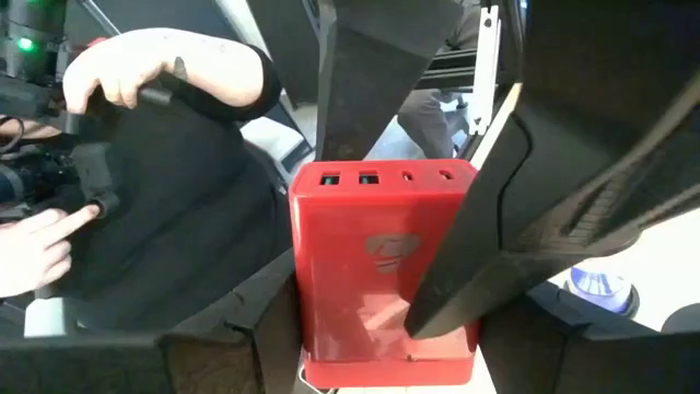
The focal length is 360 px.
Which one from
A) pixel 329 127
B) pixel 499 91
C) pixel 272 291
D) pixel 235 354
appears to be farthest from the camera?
pixel 499 91

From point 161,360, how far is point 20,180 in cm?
50.4

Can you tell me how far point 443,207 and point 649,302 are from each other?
25.7cm

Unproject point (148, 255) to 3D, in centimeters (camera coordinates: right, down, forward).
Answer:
(-32.7, 9.2, 55.0)

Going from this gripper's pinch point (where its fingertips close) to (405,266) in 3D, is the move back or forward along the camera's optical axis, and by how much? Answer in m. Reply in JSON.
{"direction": "back", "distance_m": 0.025}

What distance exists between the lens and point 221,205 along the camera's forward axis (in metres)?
0.61

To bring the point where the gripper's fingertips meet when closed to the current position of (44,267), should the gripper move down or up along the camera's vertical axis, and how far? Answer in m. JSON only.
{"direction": "down", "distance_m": 0.065}

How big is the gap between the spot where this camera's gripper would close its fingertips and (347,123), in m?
0.05

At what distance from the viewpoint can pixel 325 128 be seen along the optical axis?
0.13m

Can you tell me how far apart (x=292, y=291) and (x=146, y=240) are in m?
0.56

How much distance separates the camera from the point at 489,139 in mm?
451

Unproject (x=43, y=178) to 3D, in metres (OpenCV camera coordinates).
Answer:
(-0.371, -0.021, 0.413)

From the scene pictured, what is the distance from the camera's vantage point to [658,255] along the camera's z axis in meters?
0.26

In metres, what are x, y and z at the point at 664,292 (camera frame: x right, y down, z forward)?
(0.214, 0.067, 0.243)

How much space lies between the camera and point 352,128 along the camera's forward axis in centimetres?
13.0

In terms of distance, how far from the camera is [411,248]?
83 millimetres

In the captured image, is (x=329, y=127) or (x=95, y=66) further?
(x=95, y=66)

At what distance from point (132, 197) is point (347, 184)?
0.55 metres

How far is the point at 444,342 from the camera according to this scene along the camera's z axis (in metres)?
0.09

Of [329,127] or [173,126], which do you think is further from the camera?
[173,126]

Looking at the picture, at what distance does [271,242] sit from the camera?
682 millimetres

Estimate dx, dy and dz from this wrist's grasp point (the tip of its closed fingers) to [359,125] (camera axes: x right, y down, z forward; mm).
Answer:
(-10, -45, 22)

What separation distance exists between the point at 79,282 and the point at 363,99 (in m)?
0.59

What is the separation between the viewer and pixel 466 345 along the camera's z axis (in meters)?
0.09

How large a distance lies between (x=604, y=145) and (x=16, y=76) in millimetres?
519

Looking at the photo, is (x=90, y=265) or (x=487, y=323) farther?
(x=90, y=265)

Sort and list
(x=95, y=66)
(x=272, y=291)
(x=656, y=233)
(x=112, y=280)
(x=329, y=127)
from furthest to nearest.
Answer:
(x=112, y=280) > (x=95, y=66) > (x=656, y=233) > (x=329, y=127) > (x=272, y=291)
